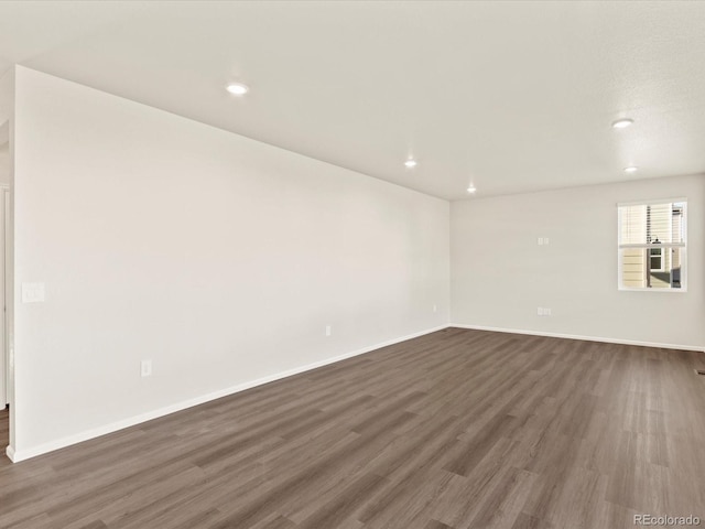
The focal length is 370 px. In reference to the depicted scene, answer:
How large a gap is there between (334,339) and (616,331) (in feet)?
15.2

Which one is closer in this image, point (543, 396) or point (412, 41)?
point (412, 41)

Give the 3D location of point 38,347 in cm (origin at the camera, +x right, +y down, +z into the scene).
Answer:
(-210, 56, 248)

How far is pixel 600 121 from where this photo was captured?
333 centimetres

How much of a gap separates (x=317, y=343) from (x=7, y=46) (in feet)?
12.1

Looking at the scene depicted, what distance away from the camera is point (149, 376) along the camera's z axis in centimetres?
304

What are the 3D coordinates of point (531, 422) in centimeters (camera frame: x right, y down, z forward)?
(144, 127, 299)

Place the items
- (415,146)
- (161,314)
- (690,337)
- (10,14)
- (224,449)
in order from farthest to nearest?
(690,337) > (415,146) > (161,314) > (224,449) > (10,14)

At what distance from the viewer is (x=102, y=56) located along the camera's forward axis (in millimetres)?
2328

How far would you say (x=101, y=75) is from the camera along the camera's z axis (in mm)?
2559

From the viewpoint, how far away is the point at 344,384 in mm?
3939

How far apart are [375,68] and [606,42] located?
52.7 inches

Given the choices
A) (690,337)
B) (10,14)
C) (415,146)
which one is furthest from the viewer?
(690,337)

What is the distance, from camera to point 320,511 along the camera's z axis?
1.92 m

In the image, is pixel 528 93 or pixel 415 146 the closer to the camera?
pixel 528 93

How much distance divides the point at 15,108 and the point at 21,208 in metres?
0.65

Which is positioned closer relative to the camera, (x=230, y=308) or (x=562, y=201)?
(x=230, y=308)

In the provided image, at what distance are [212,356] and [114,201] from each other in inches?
61.9

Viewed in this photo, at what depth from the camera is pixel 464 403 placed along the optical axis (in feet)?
11.1

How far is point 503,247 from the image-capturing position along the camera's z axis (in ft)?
23.1

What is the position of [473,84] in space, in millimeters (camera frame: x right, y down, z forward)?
(856, -1279, 2635)

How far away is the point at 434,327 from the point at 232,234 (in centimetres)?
464

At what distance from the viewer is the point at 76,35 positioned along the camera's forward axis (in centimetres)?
212
